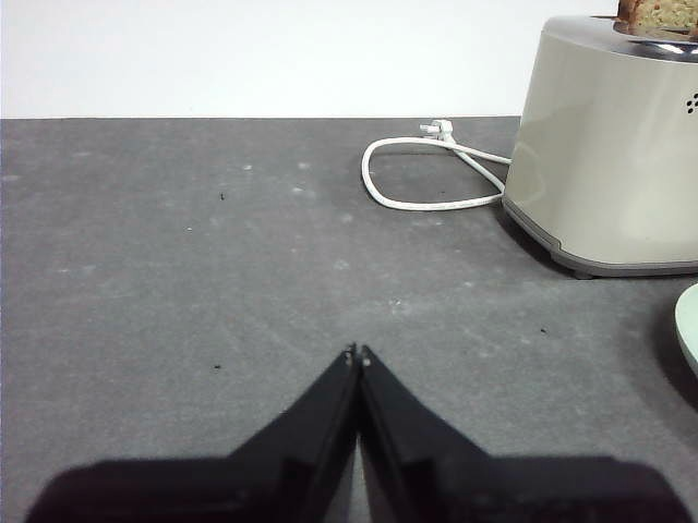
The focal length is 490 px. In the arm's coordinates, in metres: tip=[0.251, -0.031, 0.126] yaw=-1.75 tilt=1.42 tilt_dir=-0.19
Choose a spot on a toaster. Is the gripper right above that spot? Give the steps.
Toaster: at (602, 180)
Spot straight below the gripper: below the image
Offset right in the image ≈ 0.179 m
Offset up in the image ≈ 0.236 m
Image right, in the arm's axes = (cos(yaw), sin(yaw)) = (cos(-1.75), sin(-1.75)) = (-0.178, -0.984)
Image up, in the arm's axes = (-sin(yaw), cos(yaw)) = (0.984, -0.178)
Move = offset right · image right + offset up · image up = 0.179 · (-0.178, -0.984) + 0.236 · (0.984, -0.178) = (0.200, -0.218) m
Target = tip + move = (0.251, -0.031) + (0.200, -0.218) = (0.451, -0.249) m
Distance to move = √(0.200² + (-0.218)²) = 0.296 m
Lined up (within 0.02 m)? 0.296 ≥ 0.02, so no
